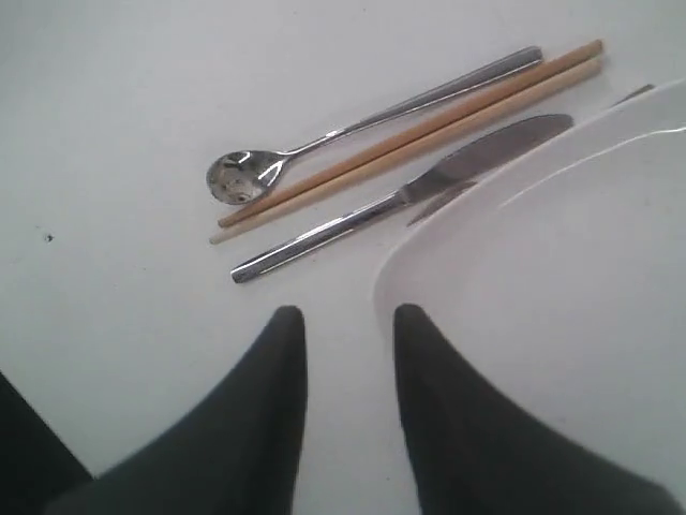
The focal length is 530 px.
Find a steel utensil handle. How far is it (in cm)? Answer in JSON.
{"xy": [329, 231], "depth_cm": 31.0}
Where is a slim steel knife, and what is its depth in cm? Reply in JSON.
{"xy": [498, 147], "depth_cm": 30.8}
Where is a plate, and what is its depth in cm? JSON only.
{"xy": [549, 274], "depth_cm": 30.5}
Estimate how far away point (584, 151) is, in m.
0.304
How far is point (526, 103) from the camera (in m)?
0.311
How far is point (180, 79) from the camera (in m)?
0.319
